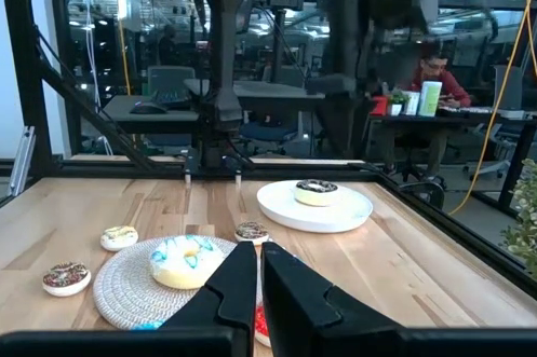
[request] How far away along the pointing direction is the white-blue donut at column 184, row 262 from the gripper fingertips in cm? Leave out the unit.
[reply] 23.2
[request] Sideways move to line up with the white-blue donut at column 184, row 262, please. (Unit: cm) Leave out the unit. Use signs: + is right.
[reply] -5.8
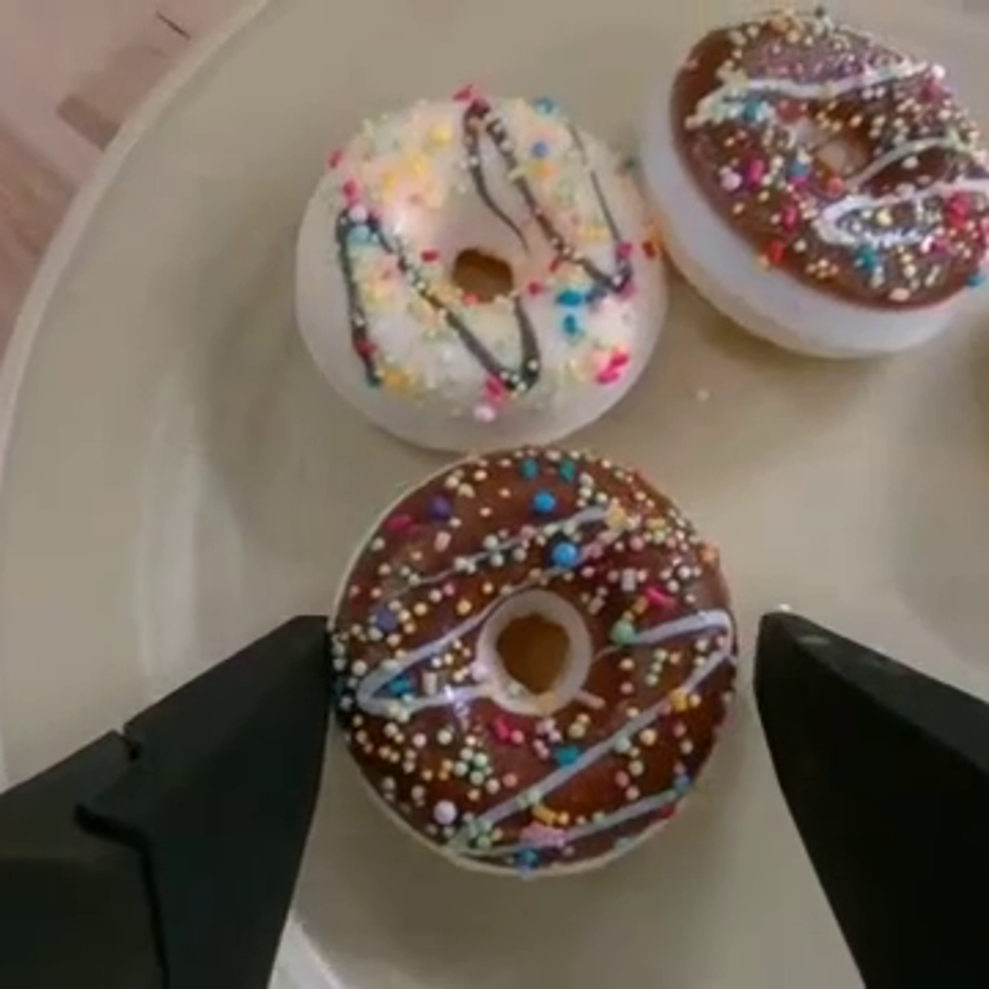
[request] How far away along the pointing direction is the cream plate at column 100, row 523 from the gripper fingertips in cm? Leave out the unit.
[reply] 0.9
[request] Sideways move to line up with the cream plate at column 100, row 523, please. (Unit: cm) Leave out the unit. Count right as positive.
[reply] -5.8
